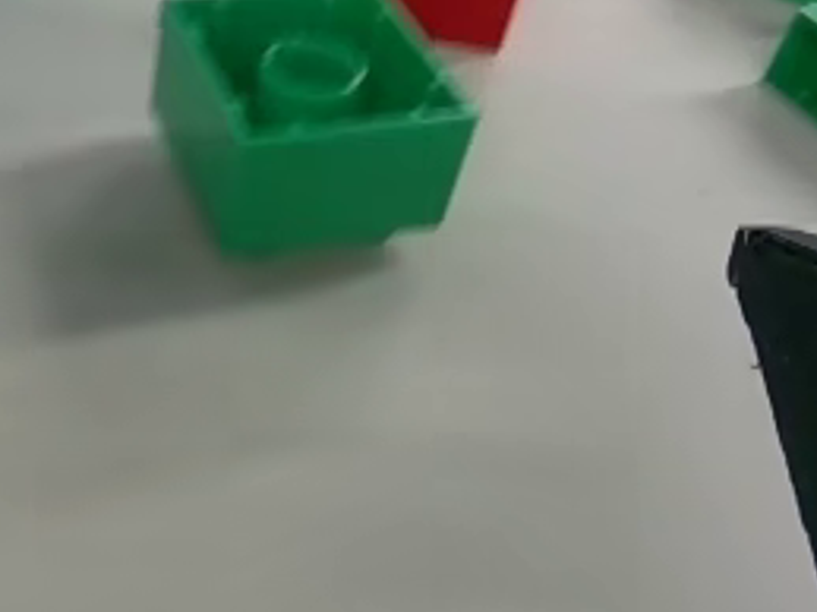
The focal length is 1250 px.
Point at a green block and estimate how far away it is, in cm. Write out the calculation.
Location: (313, 118)
Endpoints: (164, 132), (469, 102)
Apparent span = √((469 − 164)² + (132 − 102)²) = 306 px
True span ≈ 4.2 cm
Distance = focal length × true span / apparent span = 1250 × 4.2 / 306 = 17.2 cm
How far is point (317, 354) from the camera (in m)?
0.158
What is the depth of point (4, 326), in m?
0.156
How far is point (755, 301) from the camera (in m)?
0.101
